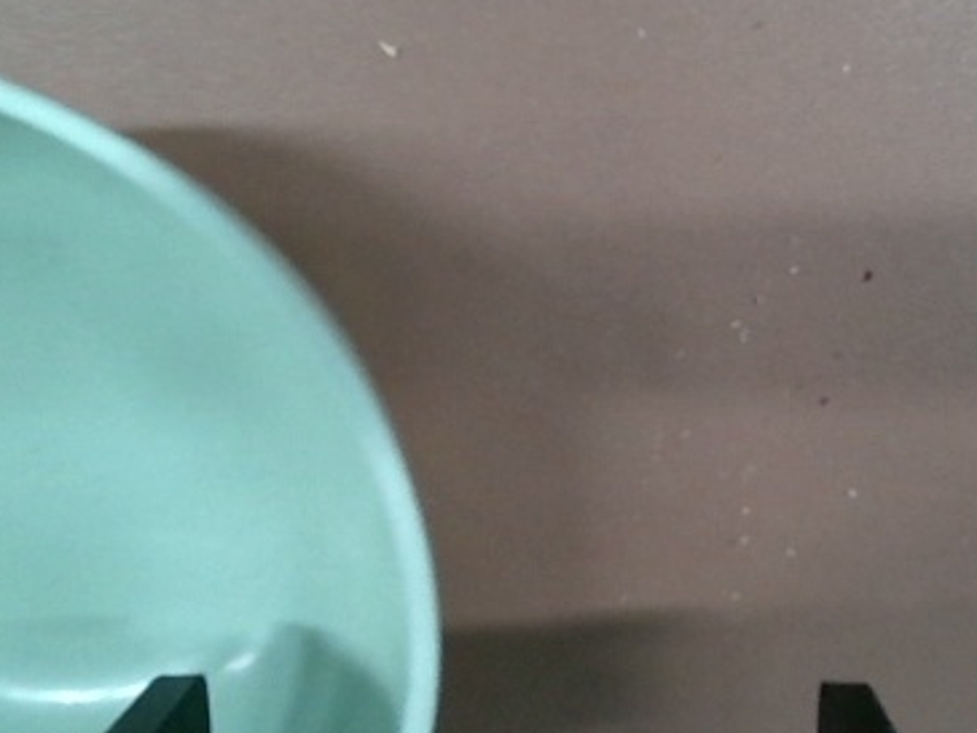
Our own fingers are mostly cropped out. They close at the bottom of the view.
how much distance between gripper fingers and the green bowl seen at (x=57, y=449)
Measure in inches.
3.3 inches

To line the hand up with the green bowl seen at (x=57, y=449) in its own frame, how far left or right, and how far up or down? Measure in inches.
2.9 inches to the left; 1.6 inches up

